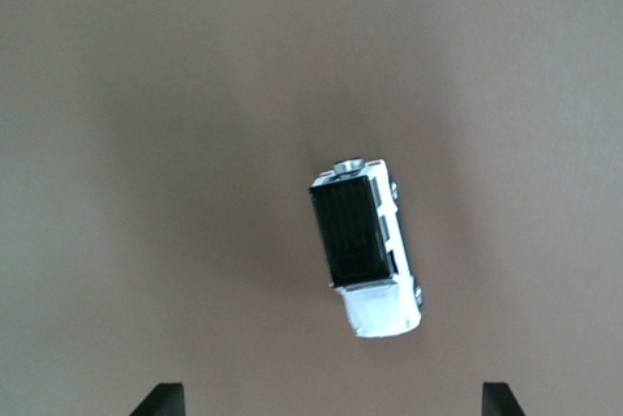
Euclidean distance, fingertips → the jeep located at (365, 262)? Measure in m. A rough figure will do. 0.17 meters.
